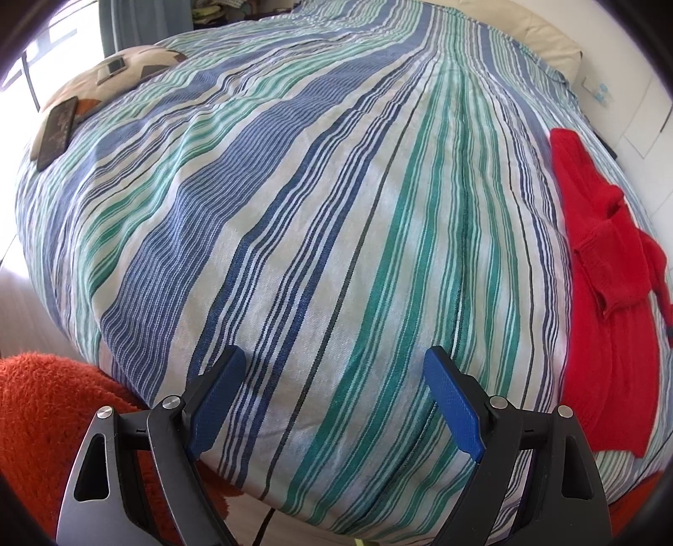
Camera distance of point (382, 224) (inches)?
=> 5.9 in
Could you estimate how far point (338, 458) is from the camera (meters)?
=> 0.102 m
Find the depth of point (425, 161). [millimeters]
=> 185 mm
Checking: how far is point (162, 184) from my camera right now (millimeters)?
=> 155 mm
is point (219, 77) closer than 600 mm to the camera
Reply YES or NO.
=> YES
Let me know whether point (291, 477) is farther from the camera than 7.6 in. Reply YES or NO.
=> NO
